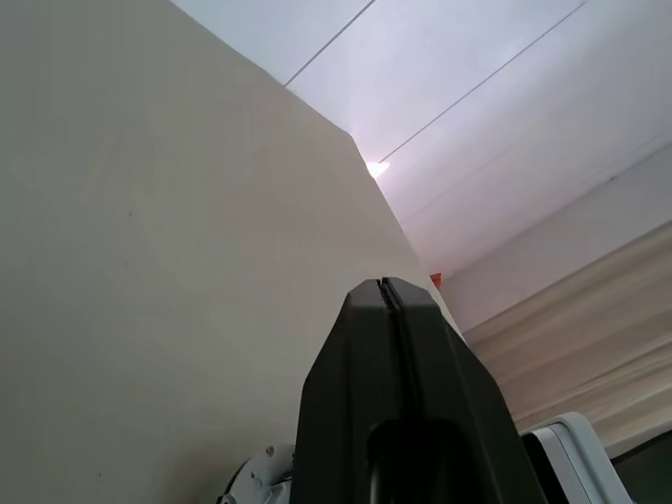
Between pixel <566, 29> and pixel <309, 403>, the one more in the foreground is pixel <309, 403>.
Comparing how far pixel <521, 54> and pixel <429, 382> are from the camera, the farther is pixel <521, 54>.
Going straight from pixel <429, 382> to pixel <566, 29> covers 109.5 centimetres.
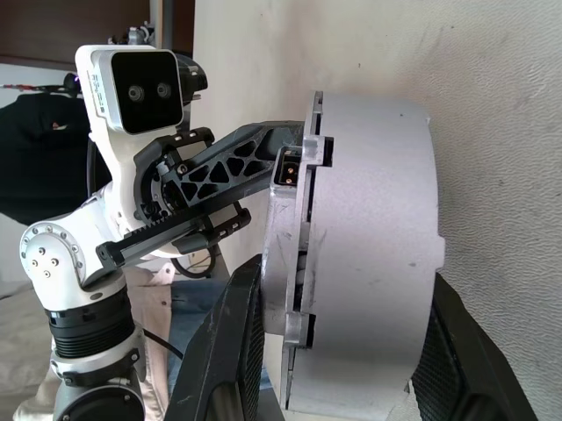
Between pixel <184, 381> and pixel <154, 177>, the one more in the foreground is pixel <184, 381>.
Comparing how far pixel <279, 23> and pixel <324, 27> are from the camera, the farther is pixel <279, 23>.
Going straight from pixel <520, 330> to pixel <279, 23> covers 23.7 centimetres.
